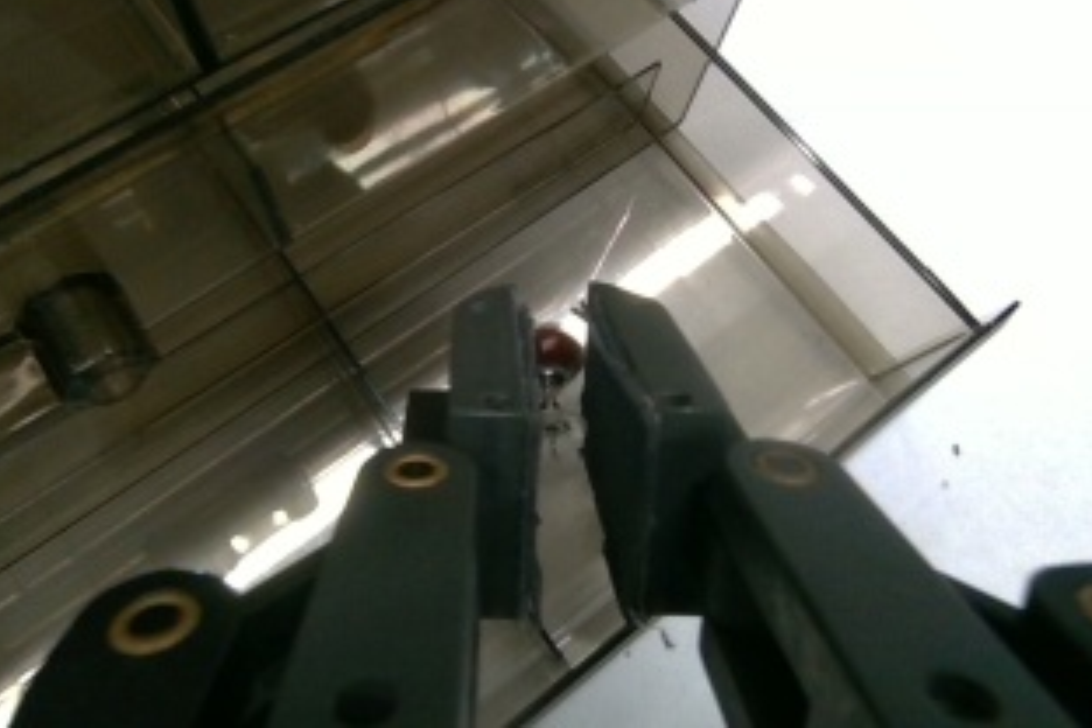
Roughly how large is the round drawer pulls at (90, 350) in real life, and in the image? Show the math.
True size ≈ 1.3 cm
Opposite edges: (56, 282), (115, 401)
Apparent size = sqrt((115 - 56)^2 + (401 - 282)^2) = 133 px
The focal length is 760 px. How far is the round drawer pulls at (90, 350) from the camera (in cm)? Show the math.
Distance from the camera = focal length * true size / apparent size = 760 * 1.3 / 133 = 7.4 cm
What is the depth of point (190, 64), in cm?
6.4
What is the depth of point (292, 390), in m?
0.127
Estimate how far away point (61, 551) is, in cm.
11.7
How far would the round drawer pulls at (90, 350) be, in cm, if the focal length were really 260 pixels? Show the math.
Distance from the camera = focal length * true size / apparent size = 260 * 1.3 / 133 = 2.5 cm
